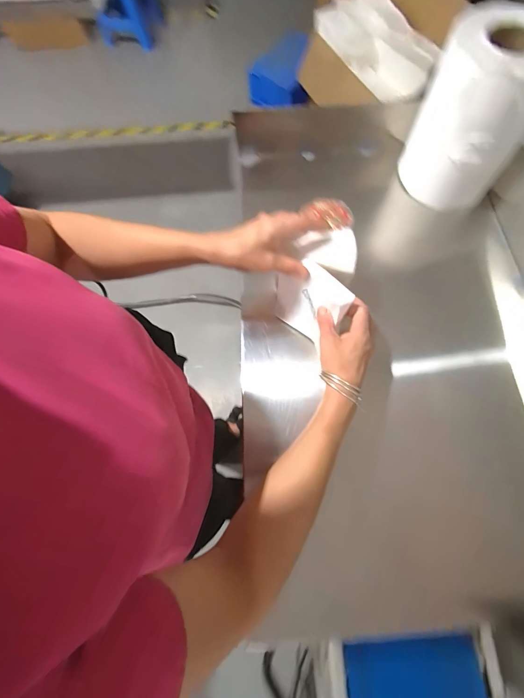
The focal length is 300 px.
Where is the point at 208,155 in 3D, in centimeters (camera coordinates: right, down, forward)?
(-31.9, -124.0, 183.9)

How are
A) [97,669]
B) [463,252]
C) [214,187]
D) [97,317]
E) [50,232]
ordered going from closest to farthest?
[97,669], [97,317], [50,232], [463,252], [214,187]

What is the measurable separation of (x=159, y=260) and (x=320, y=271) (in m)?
0.21

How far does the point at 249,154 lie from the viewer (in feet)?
2.04

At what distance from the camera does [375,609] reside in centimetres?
50.6

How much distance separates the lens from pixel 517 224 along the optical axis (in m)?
0.53

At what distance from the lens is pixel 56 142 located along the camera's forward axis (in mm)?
2003

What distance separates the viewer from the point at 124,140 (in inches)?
78.04

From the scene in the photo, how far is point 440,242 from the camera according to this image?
22.85 inches

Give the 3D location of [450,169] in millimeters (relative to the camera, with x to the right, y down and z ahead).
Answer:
(373, -356, 530)

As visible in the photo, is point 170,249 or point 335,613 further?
point 335,613

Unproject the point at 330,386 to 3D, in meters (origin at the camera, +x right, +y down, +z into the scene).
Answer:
(0.085, 0.040, 0.358)

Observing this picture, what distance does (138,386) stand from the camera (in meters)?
0.25

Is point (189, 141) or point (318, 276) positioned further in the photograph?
point (189, 141)

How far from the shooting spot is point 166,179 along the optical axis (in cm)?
198.4

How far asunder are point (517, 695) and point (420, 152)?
819 mm

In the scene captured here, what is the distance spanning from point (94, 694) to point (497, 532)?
629 mm

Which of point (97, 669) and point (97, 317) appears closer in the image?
point (97, 669)

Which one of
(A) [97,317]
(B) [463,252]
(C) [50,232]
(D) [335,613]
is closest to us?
(A) [97,317]

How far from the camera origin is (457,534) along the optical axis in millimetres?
545

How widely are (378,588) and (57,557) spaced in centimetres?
55.7

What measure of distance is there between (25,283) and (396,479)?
661 millimetres

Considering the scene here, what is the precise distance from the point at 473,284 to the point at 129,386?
0.66 metres
